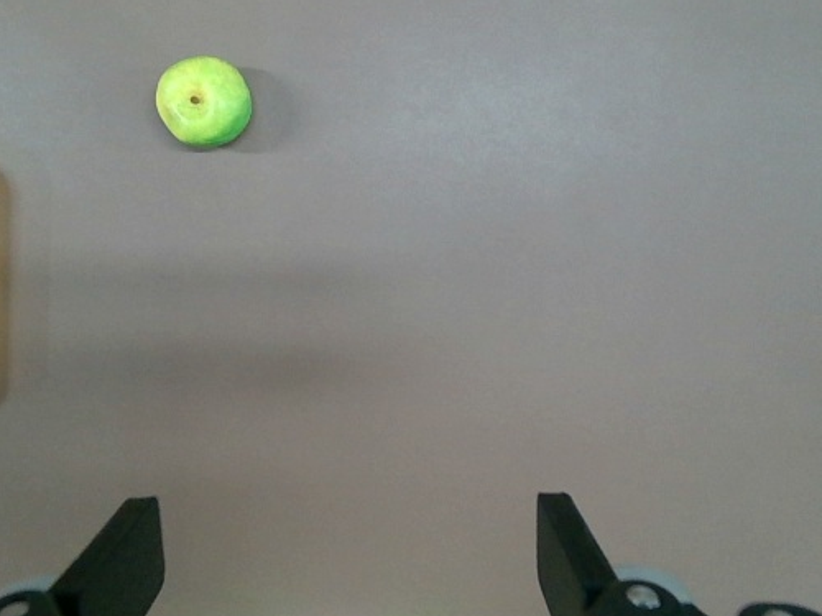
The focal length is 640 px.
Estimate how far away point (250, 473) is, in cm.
67.6
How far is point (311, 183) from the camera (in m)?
0.63
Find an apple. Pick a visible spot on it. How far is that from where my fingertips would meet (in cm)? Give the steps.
Where the fingertips would meet: at (349, 506), depth ~ 16.4 cm
Apple: at (203, 99), depth ~ 55.6 cm
Forward = object depth - fingertip depth = 55.6 - 16.4 = 39.2 cm
Right of the fingertips ~ -15.4 cm
Down from the fingertips ~ -21.4 cm
Straight-line distance = sqrt(forward**2 + right**2 + down**2) = sqrt(39.2**2 + (-15.4)**2 + (-21.4)**2) = 47.2 cm
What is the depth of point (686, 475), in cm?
67.8
